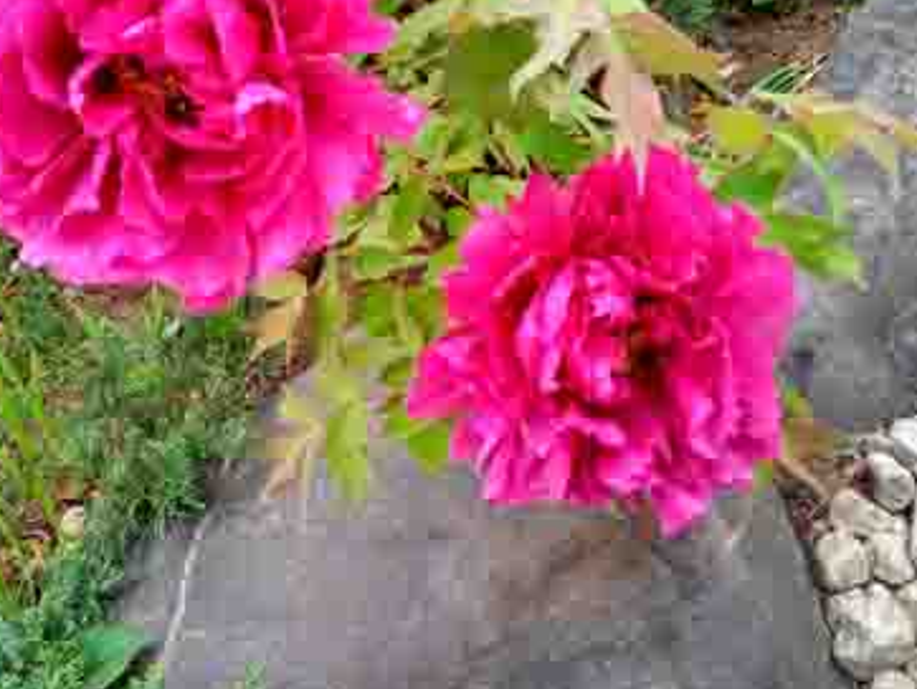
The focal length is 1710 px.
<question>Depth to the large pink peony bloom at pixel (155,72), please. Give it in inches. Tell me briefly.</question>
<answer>Roughly 24.2 inches.</answer>
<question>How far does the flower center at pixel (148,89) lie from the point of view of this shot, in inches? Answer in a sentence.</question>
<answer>I'd estimate 24.4 inches.</answer>
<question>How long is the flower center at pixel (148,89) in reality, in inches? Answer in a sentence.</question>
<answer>I'd put the flower center at pixel (148,89) at 1.5 inches.</answer>
